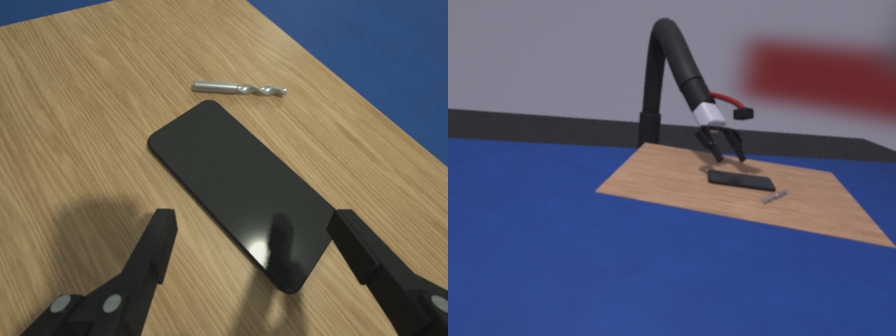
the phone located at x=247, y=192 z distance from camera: 5.3 inches
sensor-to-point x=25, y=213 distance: 4.6 inches
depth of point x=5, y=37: 6.7 inches
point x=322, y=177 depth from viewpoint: 6.2 inches
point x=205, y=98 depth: 6.9 inches
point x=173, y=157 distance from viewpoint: 5.4 inches
